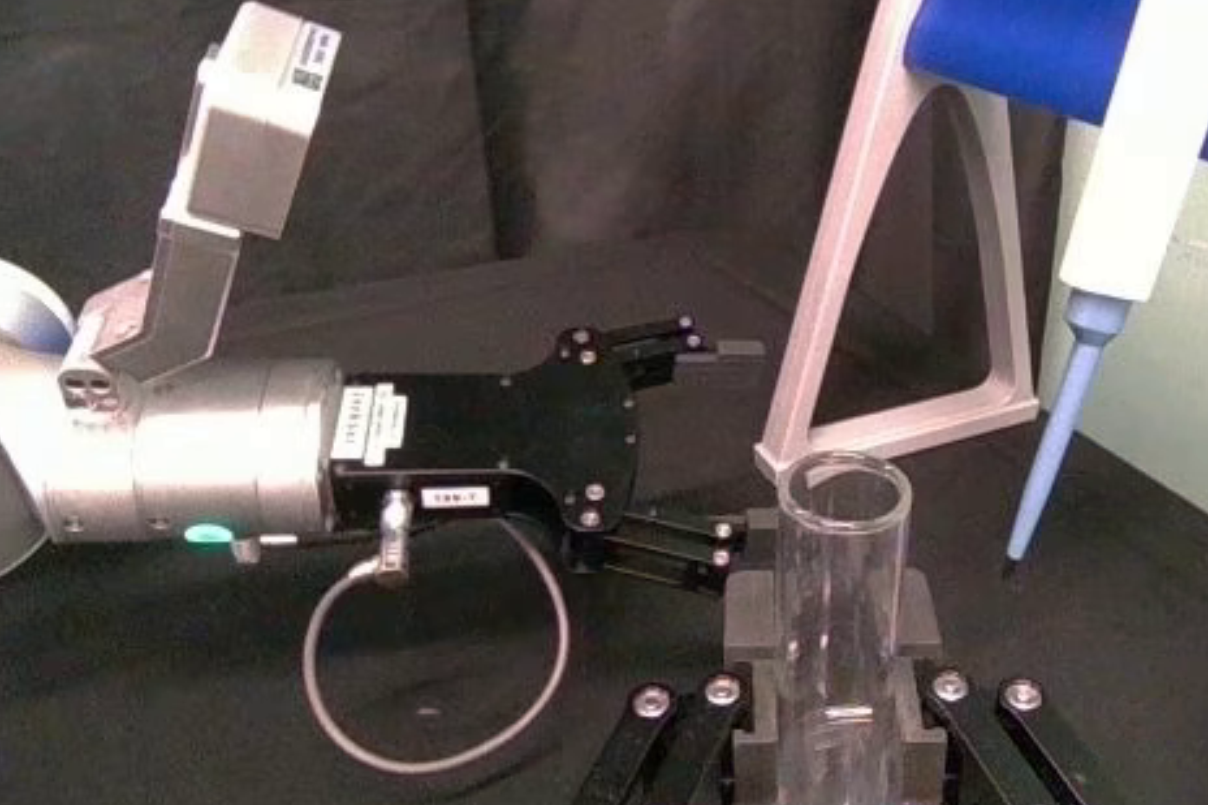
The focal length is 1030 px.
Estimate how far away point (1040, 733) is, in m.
0.14
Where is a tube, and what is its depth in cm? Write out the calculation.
Pixel: (839, 762)
Edges: (779, 631), (896, 635)
Apparent span = sqrt((896 - 779)^2 + (635 - 631)^2) = 117 px
Physical span ≈ 1.7 cm
Depth = focal length * physical span / apparent span = 1030 * 1.7 / 117 = 15.0 cm
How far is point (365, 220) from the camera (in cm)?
71.1
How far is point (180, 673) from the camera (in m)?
0.39
